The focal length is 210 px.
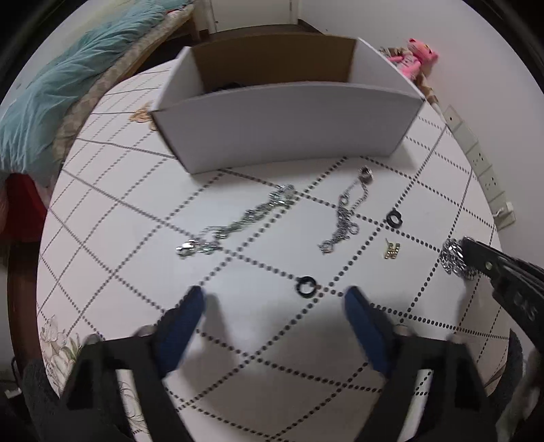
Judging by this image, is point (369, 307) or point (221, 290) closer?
point (369, 307)

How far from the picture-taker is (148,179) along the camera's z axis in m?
0.16

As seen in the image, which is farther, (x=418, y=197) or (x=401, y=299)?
(x=418, y=197)

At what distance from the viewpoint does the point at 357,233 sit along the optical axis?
13.7 cm

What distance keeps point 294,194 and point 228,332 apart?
0.10 metres

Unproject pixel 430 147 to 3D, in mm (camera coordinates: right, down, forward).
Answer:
(172, -92, 167)

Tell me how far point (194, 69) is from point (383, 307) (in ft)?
0.86

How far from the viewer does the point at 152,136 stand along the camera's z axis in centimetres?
17.9

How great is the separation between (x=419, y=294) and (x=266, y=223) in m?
0.12

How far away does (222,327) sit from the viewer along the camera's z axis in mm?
119

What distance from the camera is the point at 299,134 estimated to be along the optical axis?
0.13 meters

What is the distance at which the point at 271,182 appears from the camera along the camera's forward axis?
0.500 ft

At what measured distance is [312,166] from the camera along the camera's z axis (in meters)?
0.16

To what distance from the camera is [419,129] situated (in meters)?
0.18

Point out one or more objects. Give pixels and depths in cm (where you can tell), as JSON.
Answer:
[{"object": "white table", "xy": [135, 272], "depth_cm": 13.1}, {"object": "teal blanket", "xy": [68, 82]}, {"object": "open white cardboard box", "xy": [285, 125], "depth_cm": 12.2}]

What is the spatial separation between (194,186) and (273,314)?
112 mm

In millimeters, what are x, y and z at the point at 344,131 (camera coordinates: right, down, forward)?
(50, -71, 131)

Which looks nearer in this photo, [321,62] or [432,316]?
[432,316]
